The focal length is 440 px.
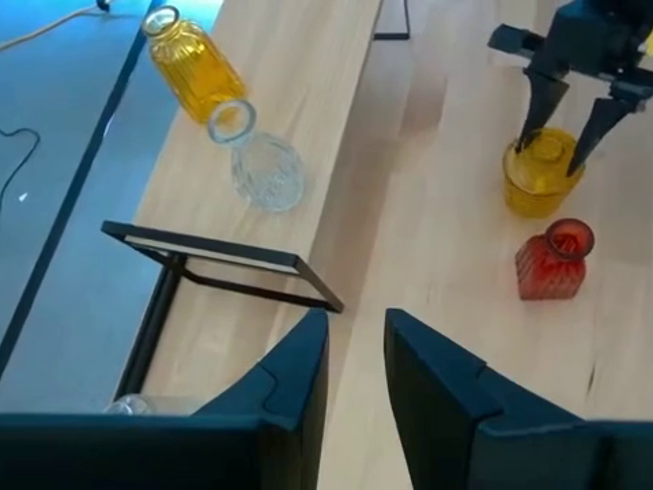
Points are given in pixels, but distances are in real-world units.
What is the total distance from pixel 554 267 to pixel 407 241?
0.545 ft

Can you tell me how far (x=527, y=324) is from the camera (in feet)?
1.498

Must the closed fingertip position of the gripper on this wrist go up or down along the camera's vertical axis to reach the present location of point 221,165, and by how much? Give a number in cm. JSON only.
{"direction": "up", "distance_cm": 10.0}

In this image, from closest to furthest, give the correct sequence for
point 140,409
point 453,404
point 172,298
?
point 453,404
point 140,409
point 172,298

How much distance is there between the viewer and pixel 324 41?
46.7cm

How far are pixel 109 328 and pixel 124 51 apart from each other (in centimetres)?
137.8

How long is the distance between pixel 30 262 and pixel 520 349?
191.7cm

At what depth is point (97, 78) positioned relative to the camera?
207.8 cm

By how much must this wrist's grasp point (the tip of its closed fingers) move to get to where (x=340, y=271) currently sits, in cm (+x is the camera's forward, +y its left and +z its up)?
(41.7, -1.0, -1.2)

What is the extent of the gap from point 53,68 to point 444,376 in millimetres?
2707

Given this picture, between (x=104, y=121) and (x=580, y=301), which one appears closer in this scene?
(x=580, y=301)

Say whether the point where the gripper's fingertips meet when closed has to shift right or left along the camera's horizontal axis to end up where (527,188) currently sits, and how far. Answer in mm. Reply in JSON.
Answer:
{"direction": "right", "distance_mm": 191}

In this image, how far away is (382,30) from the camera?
64.3 centimetres

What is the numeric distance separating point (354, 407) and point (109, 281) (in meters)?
1.421

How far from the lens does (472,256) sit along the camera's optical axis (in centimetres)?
49.5

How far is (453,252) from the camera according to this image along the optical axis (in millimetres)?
502

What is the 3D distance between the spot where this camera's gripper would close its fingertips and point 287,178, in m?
0.274

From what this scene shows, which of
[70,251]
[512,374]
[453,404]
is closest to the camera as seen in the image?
[453,404]

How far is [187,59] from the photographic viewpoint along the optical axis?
0.396 meters

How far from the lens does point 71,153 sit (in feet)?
6.318

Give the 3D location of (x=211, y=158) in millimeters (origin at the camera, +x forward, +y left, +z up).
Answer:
(445, 117, 88)

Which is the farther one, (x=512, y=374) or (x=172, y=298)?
(x=172, y=298)

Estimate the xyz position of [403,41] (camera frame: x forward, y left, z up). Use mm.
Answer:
(626, -108, 287)

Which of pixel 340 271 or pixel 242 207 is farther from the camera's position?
pixel 340 271

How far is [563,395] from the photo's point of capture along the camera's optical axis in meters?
0.426

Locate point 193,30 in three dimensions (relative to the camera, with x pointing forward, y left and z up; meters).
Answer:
(0.394, 0.120, 0.194)

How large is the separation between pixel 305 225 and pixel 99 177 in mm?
1735
